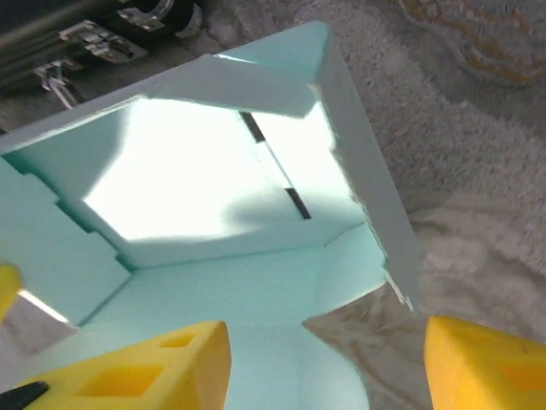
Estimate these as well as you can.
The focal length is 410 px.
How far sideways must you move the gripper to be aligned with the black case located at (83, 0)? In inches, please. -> left 4.8 inches
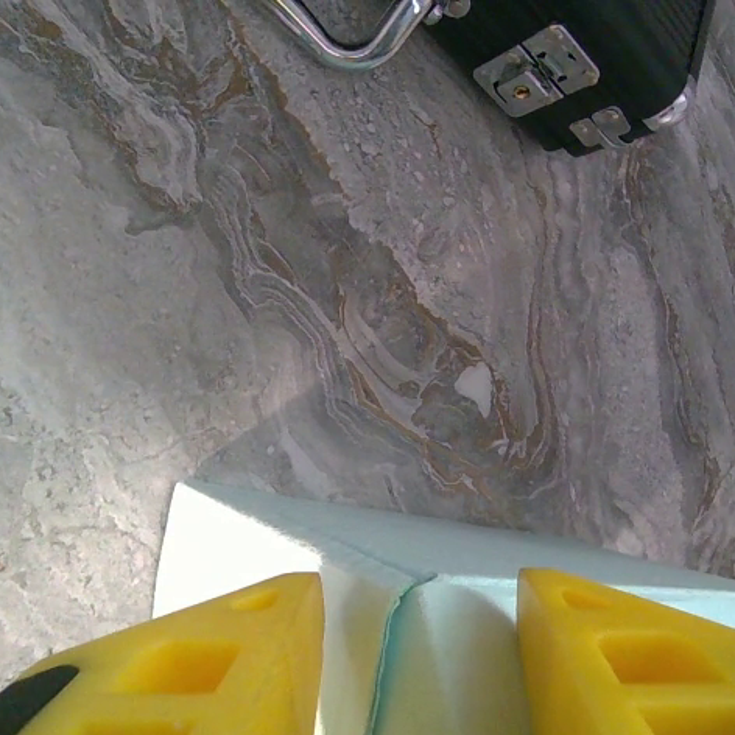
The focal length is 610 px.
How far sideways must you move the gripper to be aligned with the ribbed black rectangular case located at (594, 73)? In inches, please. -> right 2.4 inches
